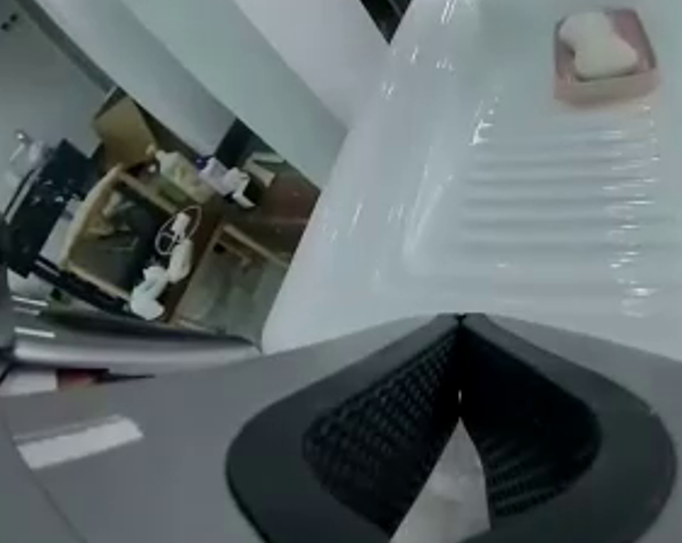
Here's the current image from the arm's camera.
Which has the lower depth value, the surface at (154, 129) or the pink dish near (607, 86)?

pink dish near (607, 86)

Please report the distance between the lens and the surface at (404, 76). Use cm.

27.7

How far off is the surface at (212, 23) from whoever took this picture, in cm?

44.8

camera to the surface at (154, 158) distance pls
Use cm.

141.8

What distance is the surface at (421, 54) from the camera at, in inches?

11.1

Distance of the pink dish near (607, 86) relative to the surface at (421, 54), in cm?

16.7

